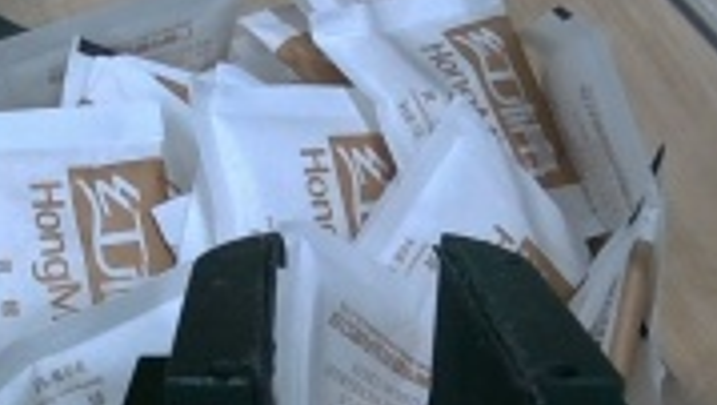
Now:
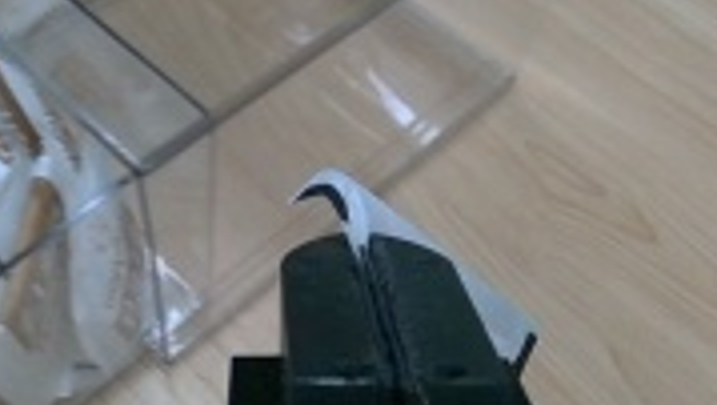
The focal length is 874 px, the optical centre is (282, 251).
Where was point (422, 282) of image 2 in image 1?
on the gripper
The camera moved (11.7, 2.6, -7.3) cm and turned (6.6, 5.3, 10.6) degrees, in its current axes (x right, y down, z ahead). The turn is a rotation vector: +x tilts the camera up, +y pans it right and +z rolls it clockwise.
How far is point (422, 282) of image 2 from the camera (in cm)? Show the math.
In image 1: it moves with the camera, so can't triangulate
Estimated depth ~ 9.6 cm
